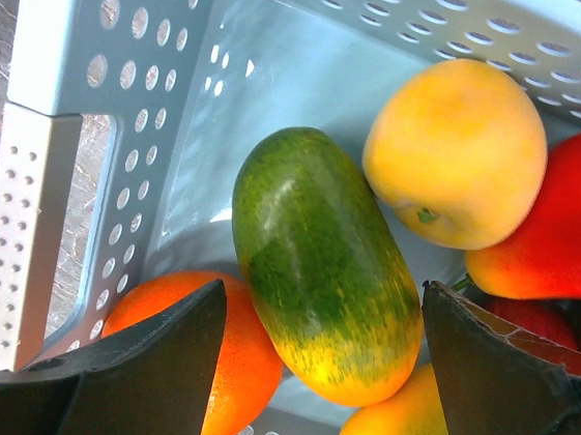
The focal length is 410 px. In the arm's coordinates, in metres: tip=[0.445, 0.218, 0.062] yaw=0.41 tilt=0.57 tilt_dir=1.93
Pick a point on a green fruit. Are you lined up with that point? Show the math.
Green fruit: at (324, 269)
Going straight down, the gripper lands at: (323, 286)
Gap right in the picture ≈ 0.000 m
Gap up in the picture ≈ 0.011 m
Picture right, in the arm's axes = (cos(yaw), sin(yaw)) = (cos(0.41), sin(0.41)) = (0.917, 0.399)
Picture up, in the arm's axes = (-sin(yaw), cos(yaw)) = (-0.399, 0.917)
Move = gap right * picture right + gap up * picture up = 0.000 * (0.917, 0.399) + 0.011 * (-0.399, 0.917) = (-0.004, 0.010) m
Target = tip + move = (0.445, 0.218) + (-0.004, 0.010) = (0.441, 0.228) m
Length of the move = sqrt((-0.004)^2 + 0.010^2) = 0.011 m
Lined up (within 0.02 m)? 0.011 < 0.02, so yes
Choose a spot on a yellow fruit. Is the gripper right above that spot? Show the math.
Yellow fruit: at (456, 151)
Going straight down, the gripper lands at: (323, 286)
Gap right in the picture ≈ 0.040 m
Gap up in the picture ≈ 0.050 m
Picture right, in the arm's axes = (cos(yaw), sin(yaw)) = (cos(0.41), sin(0.41)) = (0.917, 0.399)
Picture up, in the arm's axes = (-sin(yaw), cos(yaw)) = (-0.399, 0.917)
Move = gap right * picture right + gap up * picture up = 0.040 * (0.917, 0.399) + 0.050 * (-0.399, 0.917) = (0.017, 0.062) m
Target = tip + move = (0.445, 0.218) + (0.017, 0.062) = (0.462, 0.280) m
Length of the move = sqrt(0.017^2 + 0.062^2) = 0.064 m
Lined up (within 0.02 m)? 0.064 >= 0.02, so no
